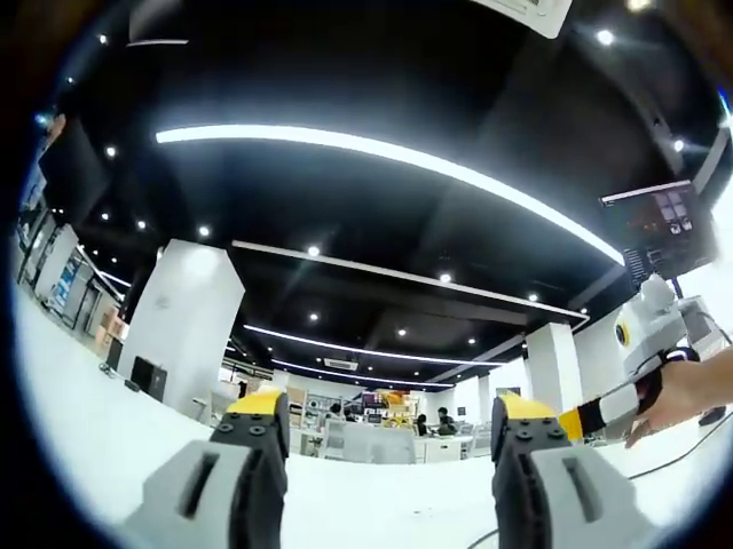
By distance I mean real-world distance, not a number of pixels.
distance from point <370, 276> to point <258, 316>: 313 centimetres.
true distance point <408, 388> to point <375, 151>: 535 centimetres.
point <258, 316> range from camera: 492 centimetres.
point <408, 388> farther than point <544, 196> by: 334 centimetres.
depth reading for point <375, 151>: 153 centimetres.
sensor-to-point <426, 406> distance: 537 centimetres.
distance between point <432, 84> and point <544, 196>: 169 centimetres.
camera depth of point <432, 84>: 146 centimetres.
